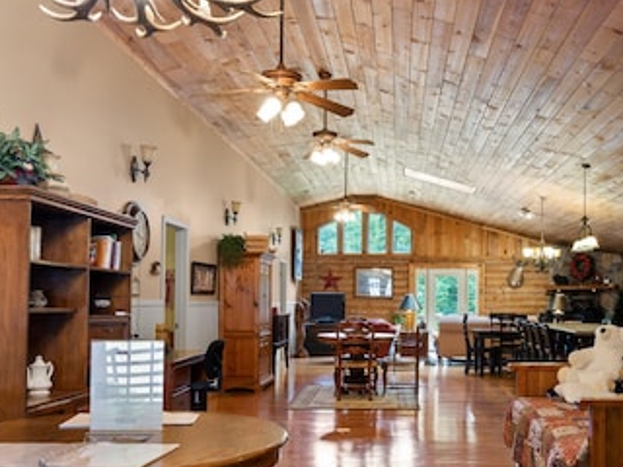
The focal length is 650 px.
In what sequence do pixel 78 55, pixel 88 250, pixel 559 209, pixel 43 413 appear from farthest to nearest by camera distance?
pixel 559 209 > pixel 78 55 > pixel 88 250 > pixel 43 413

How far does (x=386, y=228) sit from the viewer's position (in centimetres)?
1402

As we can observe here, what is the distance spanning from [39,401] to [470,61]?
3790 millimetres

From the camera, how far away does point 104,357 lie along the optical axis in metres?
1.88

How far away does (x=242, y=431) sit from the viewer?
1.81 meters

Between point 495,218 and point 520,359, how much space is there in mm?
3807

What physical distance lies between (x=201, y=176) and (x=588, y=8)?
190 inches

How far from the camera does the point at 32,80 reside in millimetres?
4334

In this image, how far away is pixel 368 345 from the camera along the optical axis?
6.91 meters

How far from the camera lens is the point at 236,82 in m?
6.74

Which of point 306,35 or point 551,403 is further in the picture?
point 306,35

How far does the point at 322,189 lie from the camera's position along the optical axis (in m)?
12.7

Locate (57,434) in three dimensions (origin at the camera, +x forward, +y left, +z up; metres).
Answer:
(1.88, 0.69, -0.56)

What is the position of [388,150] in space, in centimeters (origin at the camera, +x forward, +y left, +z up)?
(925, -111, 115)

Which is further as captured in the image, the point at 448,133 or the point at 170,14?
the point at 448,133

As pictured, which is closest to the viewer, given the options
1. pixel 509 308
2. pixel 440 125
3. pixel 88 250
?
pixel 88 250

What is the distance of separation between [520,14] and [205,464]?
3590 mm

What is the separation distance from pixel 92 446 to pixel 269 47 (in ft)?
15.6

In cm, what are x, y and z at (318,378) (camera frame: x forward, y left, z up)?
(896, -11, -202)

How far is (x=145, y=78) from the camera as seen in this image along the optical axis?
6129 millimetres

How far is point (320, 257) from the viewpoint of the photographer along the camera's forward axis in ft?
46.6

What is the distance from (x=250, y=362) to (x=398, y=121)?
3.30m

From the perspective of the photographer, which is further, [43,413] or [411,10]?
[411,10]
